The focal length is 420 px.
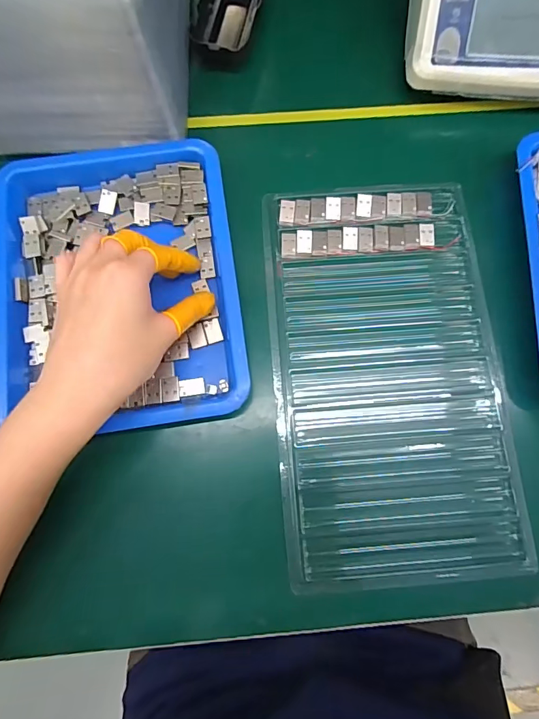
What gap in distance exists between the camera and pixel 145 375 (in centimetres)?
25.5

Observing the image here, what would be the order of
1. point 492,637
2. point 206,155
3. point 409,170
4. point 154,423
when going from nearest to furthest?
point 154,423
point 206,155
point 409,170
point 492,637

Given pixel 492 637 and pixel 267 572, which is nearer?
pixel 267 572

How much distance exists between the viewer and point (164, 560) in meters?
0.299

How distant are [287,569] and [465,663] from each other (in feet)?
0.940

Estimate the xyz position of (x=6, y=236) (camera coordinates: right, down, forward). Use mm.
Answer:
(-196, -92, 312)

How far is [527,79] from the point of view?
323 mm

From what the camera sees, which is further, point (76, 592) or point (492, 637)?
point (492, 637)

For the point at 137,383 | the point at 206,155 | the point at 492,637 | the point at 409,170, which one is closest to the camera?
the point at 137,383

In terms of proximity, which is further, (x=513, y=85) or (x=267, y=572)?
(x=513, y=85)

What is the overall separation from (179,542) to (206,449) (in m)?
0.066

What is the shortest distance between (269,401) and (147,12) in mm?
296

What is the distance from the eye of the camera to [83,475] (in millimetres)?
300

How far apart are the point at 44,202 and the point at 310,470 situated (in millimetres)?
295

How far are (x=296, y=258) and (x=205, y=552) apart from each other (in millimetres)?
225

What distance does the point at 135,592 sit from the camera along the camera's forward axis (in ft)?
0.962

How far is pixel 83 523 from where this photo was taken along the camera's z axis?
0.975 ft

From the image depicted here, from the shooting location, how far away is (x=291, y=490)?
0.971 feet

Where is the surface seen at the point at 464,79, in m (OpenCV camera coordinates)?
(0.156, -0.225, 0.321)

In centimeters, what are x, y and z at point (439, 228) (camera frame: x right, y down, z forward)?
(13.6, -10.5, 32.5)

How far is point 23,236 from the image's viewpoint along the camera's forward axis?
1.041 feet

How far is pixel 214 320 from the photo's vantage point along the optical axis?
0.315 m

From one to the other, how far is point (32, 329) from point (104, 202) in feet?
0.367
